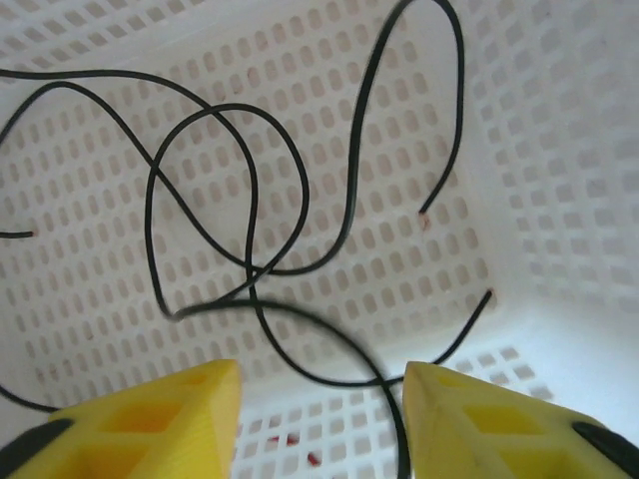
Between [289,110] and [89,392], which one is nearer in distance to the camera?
[289,110]

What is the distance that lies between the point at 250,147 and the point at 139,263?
0.086 metres

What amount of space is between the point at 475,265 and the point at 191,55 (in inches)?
6.93

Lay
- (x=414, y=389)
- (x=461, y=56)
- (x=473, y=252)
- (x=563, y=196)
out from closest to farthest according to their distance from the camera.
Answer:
(x=414, y=389) → (x=563, y=196) → (x=461, y=56) → (x=473, y=252)

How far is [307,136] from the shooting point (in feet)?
0.638

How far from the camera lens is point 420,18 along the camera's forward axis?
0.181 metres

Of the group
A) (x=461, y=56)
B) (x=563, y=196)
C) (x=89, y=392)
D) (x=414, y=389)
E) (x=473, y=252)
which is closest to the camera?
(x=414, y=389)

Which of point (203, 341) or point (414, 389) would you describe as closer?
point (414, 389)

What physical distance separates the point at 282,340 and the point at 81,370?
0.116m

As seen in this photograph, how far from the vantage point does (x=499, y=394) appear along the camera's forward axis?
7.3 cm

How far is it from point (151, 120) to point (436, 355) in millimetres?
188

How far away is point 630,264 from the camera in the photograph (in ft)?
0.404

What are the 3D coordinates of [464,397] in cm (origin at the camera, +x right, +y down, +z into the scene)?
(2.7, 2.9, 7.2)

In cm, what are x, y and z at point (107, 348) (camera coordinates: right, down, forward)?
(-11.5, 6.0, 21.4)

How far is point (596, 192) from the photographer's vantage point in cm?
12.8

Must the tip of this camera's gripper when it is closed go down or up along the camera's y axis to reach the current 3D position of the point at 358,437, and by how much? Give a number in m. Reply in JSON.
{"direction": "down", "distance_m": 0.050}

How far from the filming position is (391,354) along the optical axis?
0.199 metres

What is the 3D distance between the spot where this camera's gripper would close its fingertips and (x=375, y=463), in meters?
0.080

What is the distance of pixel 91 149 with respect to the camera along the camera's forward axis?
0.675ft

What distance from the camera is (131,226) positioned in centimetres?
20.7

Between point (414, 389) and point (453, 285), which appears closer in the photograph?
point (414, 389)

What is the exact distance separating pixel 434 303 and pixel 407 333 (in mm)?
20

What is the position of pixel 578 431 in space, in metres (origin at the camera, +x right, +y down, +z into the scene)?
(0.041, 0.030, 0.061)

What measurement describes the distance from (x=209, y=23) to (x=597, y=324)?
21.4 centimetres

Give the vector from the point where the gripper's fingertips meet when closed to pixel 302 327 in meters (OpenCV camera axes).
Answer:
(-0.009, 0.012, 0.108)

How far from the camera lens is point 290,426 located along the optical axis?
18.4 centimetres

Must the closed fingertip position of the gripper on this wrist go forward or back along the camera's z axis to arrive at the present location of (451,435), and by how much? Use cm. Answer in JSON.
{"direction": "back", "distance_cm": 2.9}
